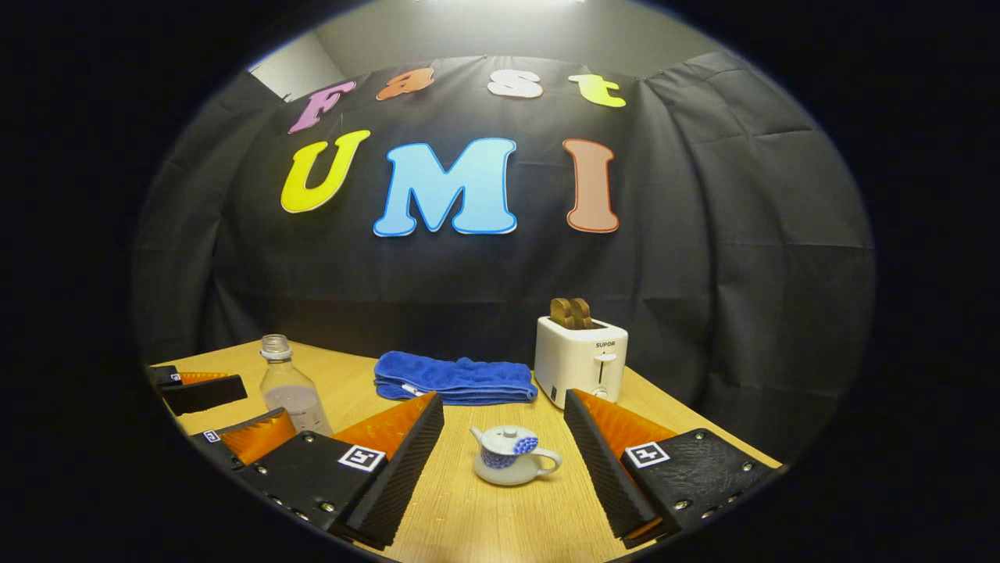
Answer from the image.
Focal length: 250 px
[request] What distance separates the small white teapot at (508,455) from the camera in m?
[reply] 0.190
